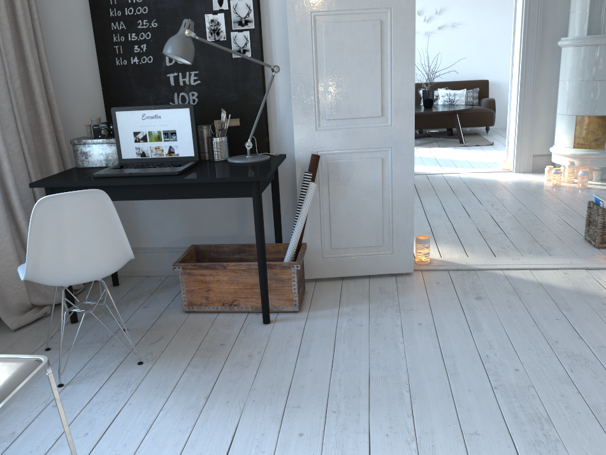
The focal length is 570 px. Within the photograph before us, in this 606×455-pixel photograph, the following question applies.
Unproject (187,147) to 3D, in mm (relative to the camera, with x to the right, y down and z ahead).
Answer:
(-606, -422, 2976)

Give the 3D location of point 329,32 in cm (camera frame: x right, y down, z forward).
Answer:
(14, -101, 297)

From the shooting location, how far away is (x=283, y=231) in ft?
11.3

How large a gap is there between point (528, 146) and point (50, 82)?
15.6 feet

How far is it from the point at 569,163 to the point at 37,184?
4.74m

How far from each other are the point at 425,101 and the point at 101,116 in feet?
20.3

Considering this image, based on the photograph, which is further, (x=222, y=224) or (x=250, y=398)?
(x=222, y=224)

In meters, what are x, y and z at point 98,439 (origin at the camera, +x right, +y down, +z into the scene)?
(-0.73, 0.75, 1.99)

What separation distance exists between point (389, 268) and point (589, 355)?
1.22 meters

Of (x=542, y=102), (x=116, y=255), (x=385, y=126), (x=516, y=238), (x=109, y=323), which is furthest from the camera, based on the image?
(x=542, y=102)

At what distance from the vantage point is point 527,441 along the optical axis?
1865 mm

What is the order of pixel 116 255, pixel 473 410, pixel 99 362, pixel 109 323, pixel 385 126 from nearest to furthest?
1. pixel 473 410
2. pixel 116 255
3. pixel 99 362
4. pixel 109 323
5. pixel 385 126

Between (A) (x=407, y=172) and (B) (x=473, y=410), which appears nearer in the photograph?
(B) (x=473, y=410)

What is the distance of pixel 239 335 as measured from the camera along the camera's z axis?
2722 mm

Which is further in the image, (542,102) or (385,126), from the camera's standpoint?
(542,102)

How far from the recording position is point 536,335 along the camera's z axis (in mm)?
2572

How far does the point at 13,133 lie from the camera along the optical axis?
287 centimetres

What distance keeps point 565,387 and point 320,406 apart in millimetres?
947

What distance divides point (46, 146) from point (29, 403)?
1.49 m

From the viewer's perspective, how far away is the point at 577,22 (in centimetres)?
535

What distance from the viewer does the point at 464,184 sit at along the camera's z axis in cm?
572

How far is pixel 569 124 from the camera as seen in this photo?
18.1 feet

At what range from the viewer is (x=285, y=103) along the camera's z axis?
3.24m
